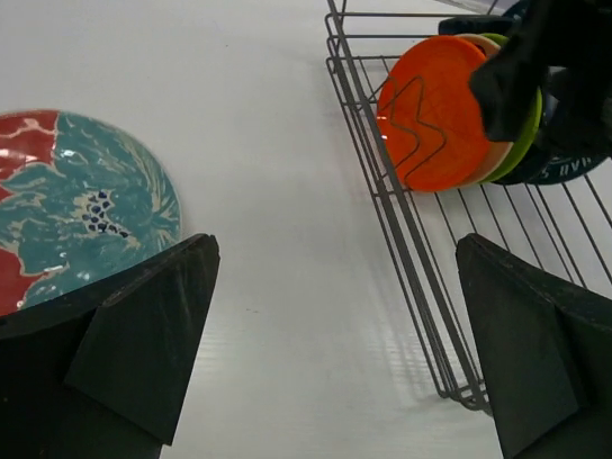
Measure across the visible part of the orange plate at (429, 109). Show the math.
Actual size ≈ 14.7 cm
Opposite edges: (428, 39), (436, 190)
Size in pixels = sqrt((436 - 428)^2 + (190 - 39)^2) = 151 px
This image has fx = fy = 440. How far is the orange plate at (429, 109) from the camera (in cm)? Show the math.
Depth = focal length * actual size / size in pixels = 440 * 14.7 / 151 = 42.8 cm
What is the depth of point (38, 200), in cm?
34.4
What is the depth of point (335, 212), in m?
0.433
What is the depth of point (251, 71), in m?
0.475
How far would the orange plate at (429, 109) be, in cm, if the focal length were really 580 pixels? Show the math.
Depth = focal length * actual size / size in pixels = 580 * 14.7 / 151 = 56.5 cm
